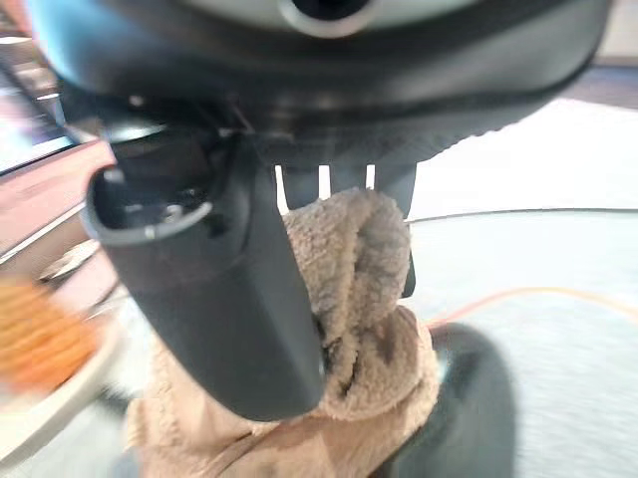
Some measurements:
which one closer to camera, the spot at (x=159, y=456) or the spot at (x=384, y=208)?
the spot at (x=384, y=208)
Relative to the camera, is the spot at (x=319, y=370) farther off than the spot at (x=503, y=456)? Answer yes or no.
no
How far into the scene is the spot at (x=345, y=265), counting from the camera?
8.3 cm
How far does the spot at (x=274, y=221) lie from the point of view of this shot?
6.6 cm
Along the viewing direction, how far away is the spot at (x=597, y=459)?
9.5 cm
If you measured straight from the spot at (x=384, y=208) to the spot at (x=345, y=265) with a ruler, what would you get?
1.9 cm
